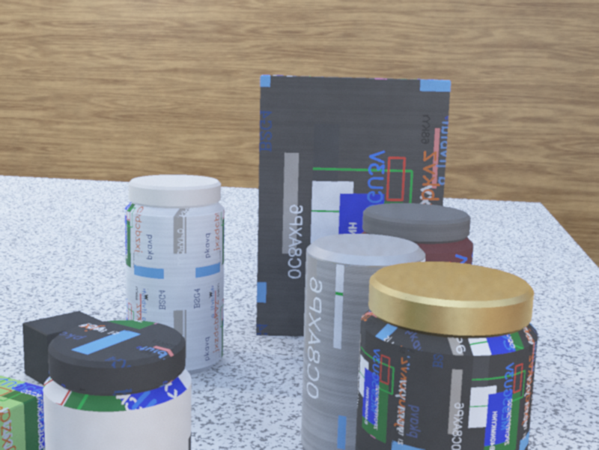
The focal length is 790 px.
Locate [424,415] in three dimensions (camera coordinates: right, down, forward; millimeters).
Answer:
(49, 75, 309)

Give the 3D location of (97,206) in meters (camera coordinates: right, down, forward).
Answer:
(-0.317, -0.029, 1.239)

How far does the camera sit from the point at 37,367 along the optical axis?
1.778 ft

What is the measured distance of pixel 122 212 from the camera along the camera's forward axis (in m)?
1.194

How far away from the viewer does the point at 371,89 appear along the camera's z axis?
61.7 centimetres

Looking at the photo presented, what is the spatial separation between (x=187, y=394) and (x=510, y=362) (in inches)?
5.50

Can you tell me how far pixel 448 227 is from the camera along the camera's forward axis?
499 millimetres

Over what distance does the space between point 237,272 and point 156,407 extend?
0.527 m

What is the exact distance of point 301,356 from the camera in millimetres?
609

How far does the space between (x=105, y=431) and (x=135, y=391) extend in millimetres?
20

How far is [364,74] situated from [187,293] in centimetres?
245.7

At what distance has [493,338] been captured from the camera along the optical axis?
12.09 inches

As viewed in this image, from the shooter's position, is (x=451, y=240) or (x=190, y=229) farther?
(x=190, y=229)

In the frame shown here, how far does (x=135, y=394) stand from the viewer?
0.329 metres

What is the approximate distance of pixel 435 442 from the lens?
30.9cm

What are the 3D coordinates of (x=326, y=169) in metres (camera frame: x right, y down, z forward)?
(0.022, -0.044, 0.628)

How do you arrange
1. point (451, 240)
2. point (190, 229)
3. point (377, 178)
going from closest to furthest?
point (451, 240) < point (190, 229) < point (377, 178)

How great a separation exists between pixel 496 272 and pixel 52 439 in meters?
0.205

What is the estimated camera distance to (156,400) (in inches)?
13.07

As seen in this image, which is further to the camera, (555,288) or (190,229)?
(555,288)

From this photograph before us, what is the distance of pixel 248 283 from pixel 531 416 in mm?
369

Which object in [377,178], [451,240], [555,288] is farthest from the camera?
[555,288]

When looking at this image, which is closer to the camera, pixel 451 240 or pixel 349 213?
pixel 451 240
